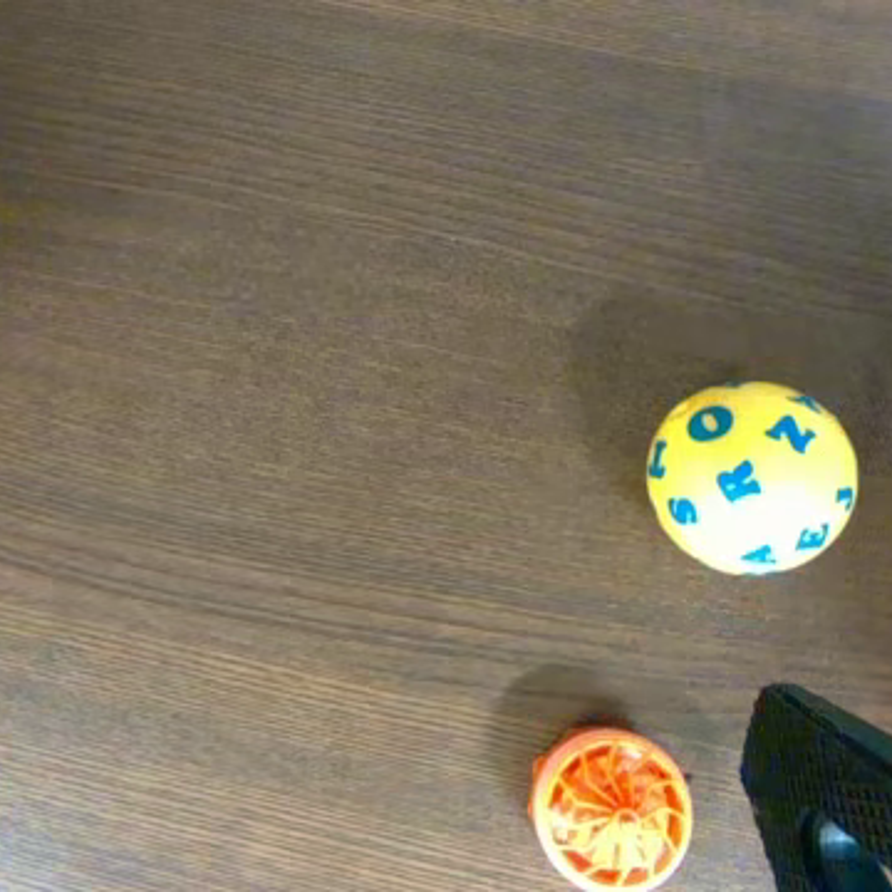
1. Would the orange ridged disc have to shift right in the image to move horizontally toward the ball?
yes
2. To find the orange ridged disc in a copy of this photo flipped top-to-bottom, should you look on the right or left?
right
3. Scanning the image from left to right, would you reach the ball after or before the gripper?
after
